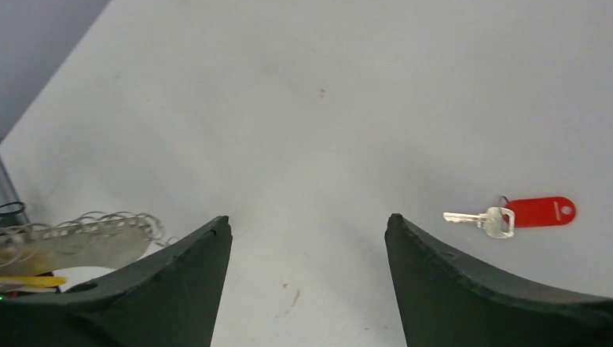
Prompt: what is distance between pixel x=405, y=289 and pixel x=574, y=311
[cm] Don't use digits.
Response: eight centimetres

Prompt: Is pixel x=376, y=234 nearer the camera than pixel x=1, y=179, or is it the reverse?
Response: pixel x=376, y=234

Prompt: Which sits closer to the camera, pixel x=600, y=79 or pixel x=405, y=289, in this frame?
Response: pixel x=405, y=289

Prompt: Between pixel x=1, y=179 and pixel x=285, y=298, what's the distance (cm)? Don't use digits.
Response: fifty-eight centimetres

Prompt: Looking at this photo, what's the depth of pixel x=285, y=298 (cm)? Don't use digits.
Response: thirty-two centimetres

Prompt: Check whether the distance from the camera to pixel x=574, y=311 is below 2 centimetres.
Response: no

